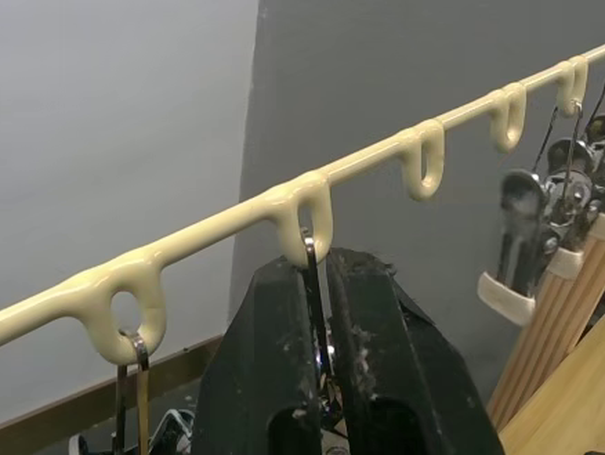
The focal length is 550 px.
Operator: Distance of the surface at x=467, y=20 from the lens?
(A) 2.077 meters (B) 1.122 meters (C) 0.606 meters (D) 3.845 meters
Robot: (C)
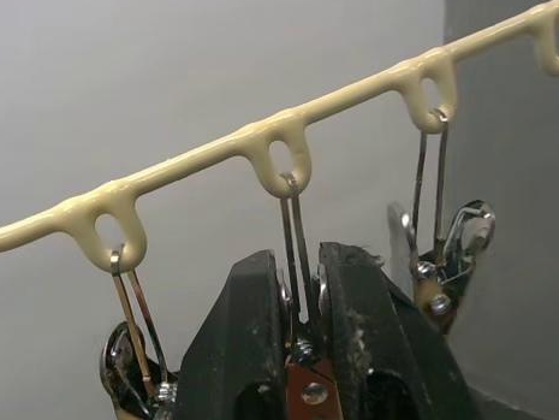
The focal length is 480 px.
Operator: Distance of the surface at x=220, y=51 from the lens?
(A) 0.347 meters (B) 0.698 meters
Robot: (B)
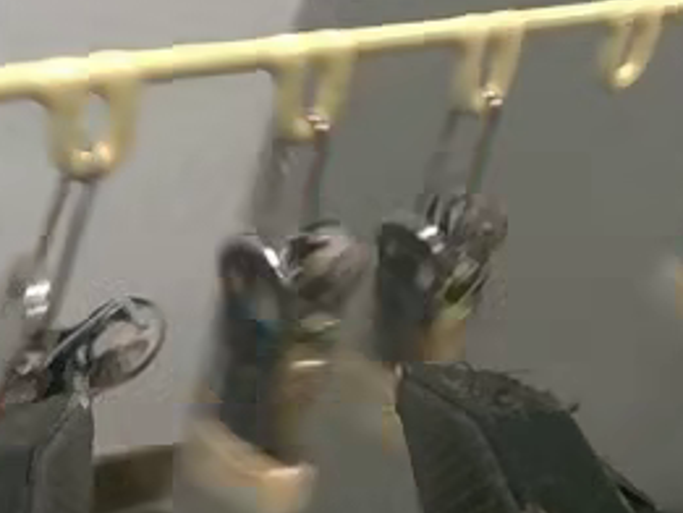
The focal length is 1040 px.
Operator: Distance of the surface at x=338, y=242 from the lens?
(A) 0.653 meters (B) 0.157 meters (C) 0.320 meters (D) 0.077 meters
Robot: (B)
